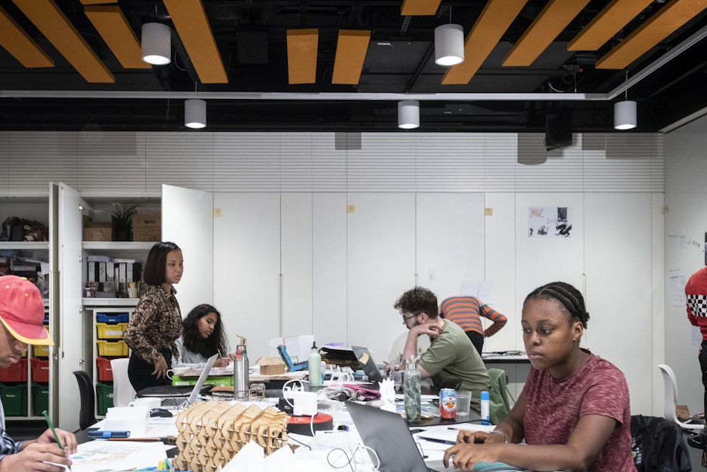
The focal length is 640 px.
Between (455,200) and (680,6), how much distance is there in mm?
3475

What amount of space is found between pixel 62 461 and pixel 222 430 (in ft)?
1.69

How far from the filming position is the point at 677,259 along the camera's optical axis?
7016mm

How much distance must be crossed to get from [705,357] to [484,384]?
1.69 meters

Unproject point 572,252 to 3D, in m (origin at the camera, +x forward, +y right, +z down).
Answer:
(7.32, 2.51, 0.19)

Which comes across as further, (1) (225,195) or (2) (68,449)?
(1) (225,195)

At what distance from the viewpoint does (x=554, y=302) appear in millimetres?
2300

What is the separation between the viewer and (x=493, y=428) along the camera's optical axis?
9.37ft

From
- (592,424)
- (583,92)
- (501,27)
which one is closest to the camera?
(592,424)

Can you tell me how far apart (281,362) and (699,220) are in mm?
4586

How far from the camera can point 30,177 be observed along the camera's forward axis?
23.1ft

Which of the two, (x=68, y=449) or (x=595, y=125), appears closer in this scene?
(x=68, y=449)

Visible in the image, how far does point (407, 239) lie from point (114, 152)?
136 inches

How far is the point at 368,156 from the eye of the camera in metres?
7.30

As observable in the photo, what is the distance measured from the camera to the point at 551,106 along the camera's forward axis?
22.2 ft

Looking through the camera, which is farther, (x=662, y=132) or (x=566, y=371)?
(x=662, y=132)

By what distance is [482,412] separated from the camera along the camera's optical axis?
313 cm

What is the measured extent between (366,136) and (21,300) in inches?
216

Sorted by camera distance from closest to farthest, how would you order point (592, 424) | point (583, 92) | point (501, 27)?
point (592, 424), point (501, 27), point (583, 92)

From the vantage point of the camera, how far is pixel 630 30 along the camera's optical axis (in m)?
5.17

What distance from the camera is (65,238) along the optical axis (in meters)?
6.21

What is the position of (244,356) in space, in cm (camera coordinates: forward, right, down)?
(358, -62, 68)

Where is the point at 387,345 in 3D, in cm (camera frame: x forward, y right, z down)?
(717, 39, 124)
